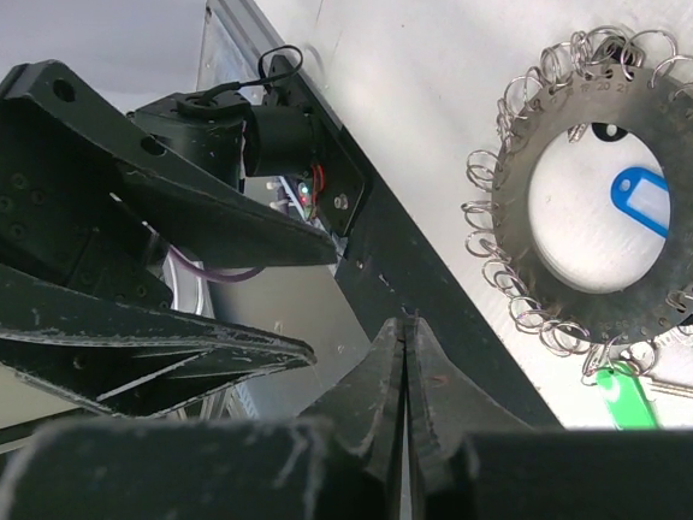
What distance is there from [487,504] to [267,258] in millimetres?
206

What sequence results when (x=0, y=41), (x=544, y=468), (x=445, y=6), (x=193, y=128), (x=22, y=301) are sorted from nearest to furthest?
(x=544, y=468), (x=22, y=301), (x=445, y=6), (x=193, y=128), (x=0, y=41)

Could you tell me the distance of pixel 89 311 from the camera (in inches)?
6.73

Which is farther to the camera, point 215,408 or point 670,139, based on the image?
point 215,408

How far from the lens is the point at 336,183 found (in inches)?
18.02

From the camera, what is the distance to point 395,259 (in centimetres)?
40.8

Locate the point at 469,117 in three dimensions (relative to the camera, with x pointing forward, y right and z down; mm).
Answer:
(318, 77, -90)

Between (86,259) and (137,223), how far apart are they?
27 millimetres

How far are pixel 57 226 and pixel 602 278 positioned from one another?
243 millimetres

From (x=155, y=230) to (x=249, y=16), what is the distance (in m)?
0.429

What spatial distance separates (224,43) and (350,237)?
340 mm

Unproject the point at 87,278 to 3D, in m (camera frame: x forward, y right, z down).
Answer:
(0.204, -0.096, 0.007)

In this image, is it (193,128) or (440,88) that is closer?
(440,88)

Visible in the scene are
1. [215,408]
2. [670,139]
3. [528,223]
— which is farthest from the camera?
[215,408]

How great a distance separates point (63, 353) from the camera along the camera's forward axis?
7.41 inches

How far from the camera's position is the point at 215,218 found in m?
0.212

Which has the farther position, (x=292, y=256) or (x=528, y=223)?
(x=528, y=223)

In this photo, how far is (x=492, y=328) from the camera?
1.075 feet

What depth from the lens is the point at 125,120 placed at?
0.206 meters

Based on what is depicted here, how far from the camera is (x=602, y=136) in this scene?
0.796 ft

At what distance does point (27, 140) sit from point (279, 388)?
50.4 cm

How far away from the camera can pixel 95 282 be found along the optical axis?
207mm

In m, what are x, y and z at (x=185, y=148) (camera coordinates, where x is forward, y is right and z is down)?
(0.407, -0.121, -0.085)
